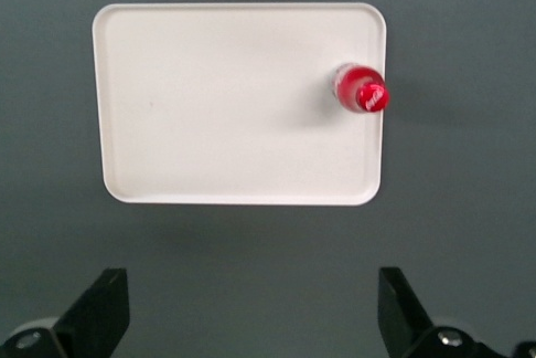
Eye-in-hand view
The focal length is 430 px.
Q: Along the direction of approach, how far does the red cap lie ahead of the tips, in mm?
A: 241 millimeters
Q: On which side, left or right, of the fingers is the red cap?
A: Right
